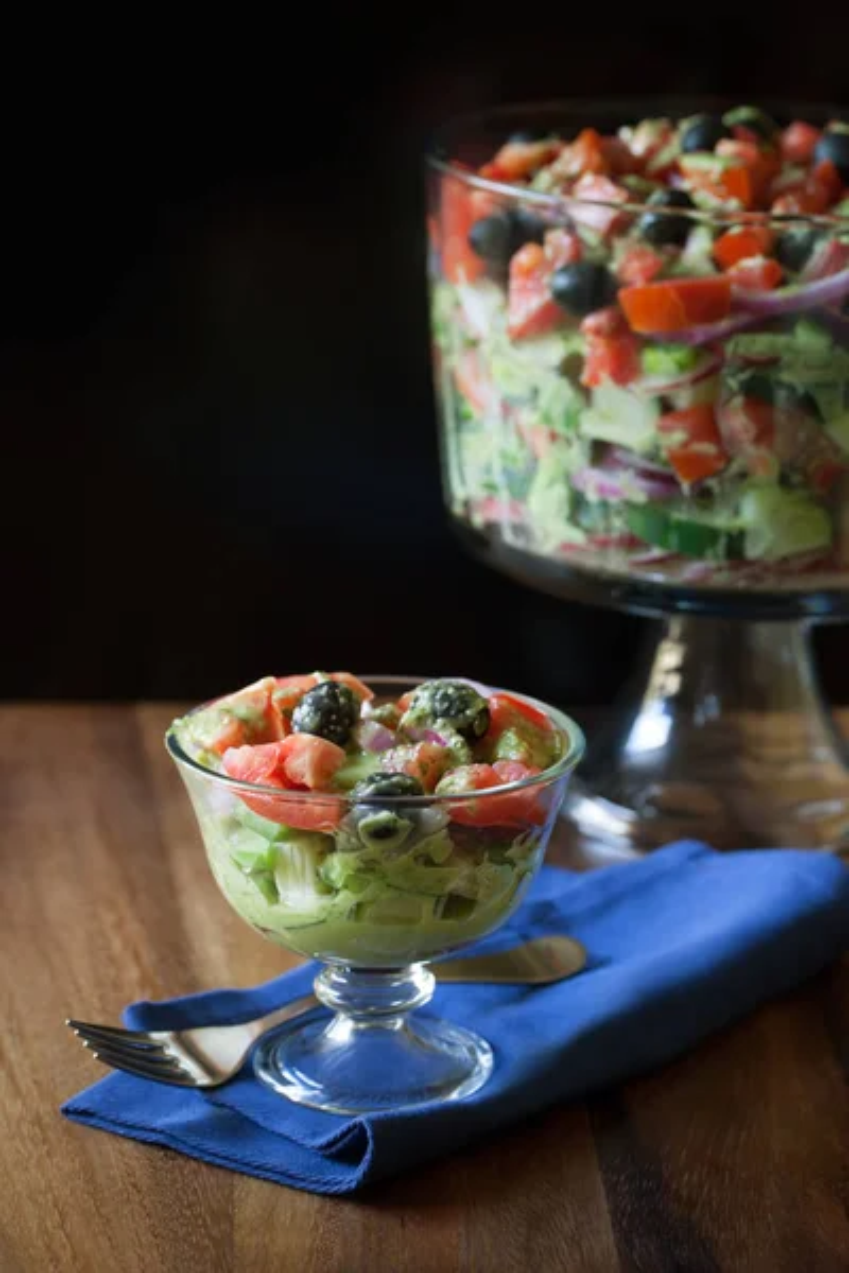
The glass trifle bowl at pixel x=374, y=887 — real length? It measures roughly 111 mm.
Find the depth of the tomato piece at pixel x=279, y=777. Roughly 849 mm.
